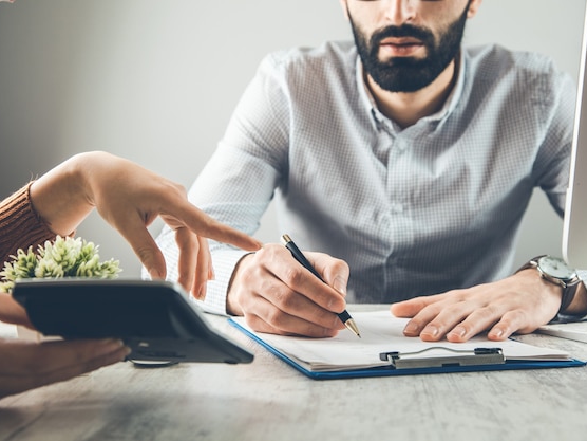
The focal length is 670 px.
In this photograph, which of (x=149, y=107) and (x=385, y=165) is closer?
(x=385, y=165)

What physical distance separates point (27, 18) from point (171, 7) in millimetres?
448

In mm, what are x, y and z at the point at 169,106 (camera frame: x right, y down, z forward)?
(-395, -363, 2140)

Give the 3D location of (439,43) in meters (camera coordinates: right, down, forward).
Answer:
(0.36, -0.44, 1.67)

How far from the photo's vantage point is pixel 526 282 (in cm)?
111

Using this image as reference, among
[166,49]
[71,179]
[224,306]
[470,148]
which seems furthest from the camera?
[166,49]

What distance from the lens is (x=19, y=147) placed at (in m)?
2.13

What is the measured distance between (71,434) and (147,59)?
178 centimetres

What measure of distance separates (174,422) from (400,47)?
133 centimetres

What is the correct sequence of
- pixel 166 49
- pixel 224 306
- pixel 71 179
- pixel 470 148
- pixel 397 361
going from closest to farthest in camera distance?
pixel 397 361 → pixel 71 179 → pixel 224 306 → pixel 470 148 → pixel 166 49

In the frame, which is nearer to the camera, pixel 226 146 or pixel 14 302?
pixel 14 302

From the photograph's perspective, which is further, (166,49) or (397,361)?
(166,49)

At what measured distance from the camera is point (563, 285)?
3.65 ft

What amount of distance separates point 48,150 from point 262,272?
1393 mm

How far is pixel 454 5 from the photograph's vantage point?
1.68 metres

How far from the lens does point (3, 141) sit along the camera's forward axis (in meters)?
2.12

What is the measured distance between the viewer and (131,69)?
2139 mm

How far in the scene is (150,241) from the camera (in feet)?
2.56

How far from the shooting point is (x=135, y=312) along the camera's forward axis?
0.51m

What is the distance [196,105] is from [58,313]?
5.51ft

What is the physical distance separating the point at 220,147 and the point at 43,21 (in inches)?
32.8

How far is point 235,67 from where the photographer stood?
2.14 m

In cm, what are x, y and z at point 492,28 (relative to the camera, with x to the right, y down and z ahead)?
(62, -60, 211)
